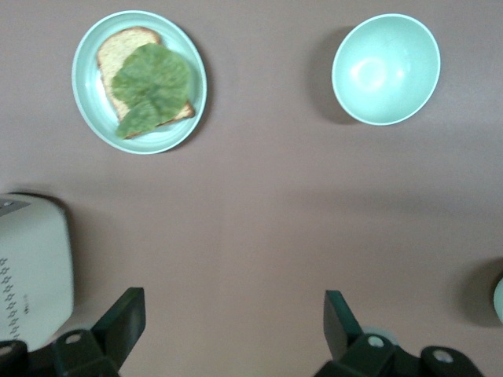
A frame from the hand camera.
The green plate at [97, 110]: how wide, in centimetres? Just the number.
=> 19.9
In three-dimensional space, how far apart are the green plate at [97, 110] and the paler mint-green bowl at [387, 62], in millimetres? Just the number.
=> 429
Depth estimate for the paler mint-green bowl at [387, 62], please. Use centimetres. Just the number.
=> 42.2
